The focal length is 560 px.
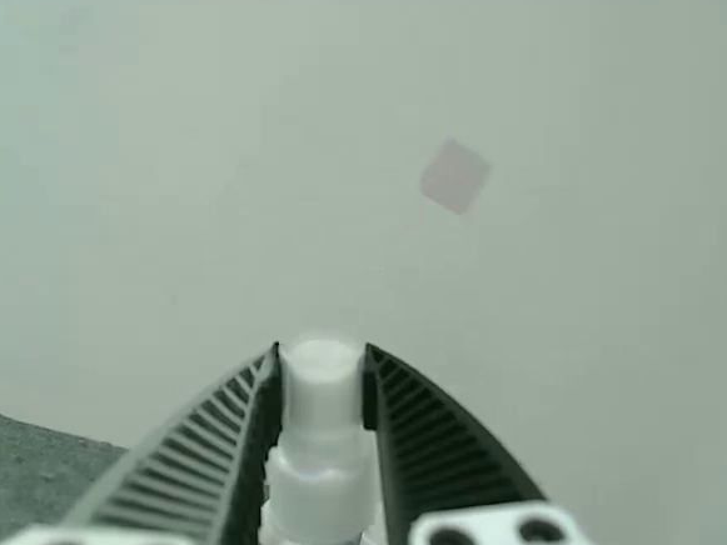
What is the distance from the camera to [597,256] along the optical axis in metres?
0.575

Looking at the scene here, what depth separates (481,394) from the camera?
597mm

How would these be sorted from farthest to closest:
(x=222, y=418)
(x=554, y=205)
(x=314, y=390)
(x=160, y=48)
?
1. (x=554, y=205)
2. (x=160, y=48)
3. (x=314, y=390)
4. (x=222, y=418)

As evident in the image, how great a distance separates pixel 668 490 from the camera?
2.252 ft

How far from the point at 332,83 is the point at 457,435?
42.4cm

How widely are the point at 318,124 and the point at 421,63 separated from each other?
0.103m

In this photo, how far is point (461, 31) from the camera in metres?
0.483

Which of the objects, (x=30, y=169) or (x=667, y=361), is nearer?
(x=30, y=169)

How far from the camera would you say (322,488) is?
0.133 metres

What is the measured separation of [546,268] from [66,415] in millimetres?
472

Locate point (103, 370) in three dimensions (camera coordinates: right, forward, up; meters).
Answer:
(-0.234, 0.508, -0.088)

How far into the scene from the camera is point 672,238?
0.585m

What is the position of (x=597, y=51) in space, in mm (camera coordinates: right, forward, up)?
(208, 506, 196)

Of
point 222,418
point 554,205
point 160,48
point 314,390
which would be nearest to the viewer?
point 222,418

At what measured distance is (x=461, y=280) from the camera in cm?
55.3

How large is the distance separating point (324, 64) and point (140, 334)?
0.285 m

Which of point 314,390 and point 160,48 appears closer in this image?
point 314,390

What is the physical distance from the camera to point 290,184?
49.1 cm

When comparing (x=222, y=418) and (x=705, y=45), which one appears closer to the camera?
(x=222, y=418)

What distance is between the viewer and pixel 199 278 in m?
0.500

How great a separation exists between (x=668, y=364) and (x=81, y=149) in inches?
24.39

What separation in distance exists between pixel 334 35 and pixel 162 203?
0.199 metres

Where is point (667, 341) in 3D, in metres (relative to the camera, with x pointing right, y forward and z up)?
(0.330, 0.620, -0.075)
